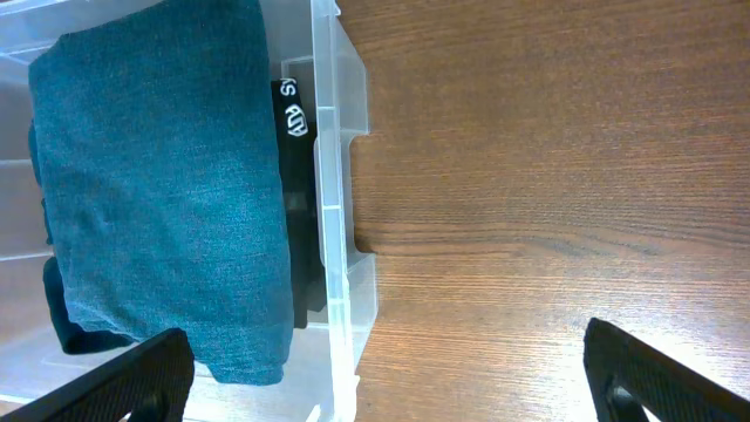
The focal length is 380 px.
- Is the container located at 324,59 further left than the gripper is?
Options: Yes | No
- Yes
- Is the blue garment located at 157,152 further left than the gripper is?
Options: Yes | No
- Yes
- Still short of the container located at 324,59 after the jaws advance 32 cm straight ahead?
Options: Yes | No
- No
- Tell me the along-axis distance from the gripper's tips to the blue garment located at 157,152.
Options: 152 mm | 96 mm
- 152 mm
